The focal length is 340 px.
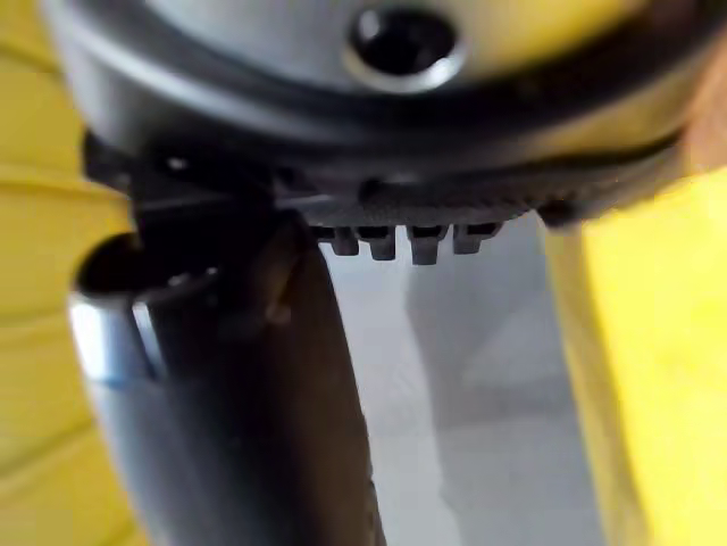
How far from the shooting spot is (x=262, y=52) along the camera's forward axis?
0.153 feet

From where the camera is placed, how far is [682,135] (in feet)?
0.222

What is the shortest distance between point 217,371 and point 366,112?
0.043m

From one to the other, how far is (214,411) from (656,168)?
0.103 metres

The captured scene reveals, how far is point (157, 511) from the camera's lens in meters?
0.052

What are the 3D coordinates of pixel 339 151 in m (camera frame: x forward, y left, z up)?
(0.055, 0.005, 0.020)

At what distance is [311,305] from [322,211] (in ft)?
0.069

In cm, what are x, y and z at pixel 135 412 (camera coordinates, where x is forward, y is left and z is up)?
(4.6, 3.2, -1.8)

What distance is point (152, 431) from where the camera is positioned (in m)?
0.047

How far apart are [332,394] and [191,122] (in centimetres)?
5.2

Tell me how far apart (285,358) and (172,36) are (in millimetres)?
48

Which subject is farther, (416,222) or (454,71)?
(416,222)

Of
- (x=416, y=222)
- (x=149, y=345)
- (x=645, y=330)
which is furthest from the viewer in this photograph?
(x=645, y=330)

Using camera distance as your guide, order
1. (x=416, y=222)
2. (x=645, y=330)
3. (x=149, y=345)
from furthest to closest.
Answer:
(x=645, y=330)
(x=416, y=222)
(x=149, y=345)

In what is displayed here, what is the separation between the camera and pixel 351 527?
72 mm

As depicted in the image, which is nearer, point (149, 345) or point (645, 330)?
point (149, 345)

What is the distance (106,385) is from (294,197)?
1.57 inches

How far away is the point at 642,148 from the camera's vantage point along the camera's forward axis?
0.206 feet

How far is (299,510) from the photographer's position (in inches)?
2.31

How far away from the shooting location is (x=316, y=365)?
0.062m

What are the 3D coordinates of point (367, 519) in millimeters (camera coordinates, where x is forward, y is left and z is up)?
(81, 1, -57)

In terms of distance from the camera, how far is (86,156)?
0.060m

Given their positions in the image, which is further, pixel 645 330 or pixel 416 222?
pixel 645 330
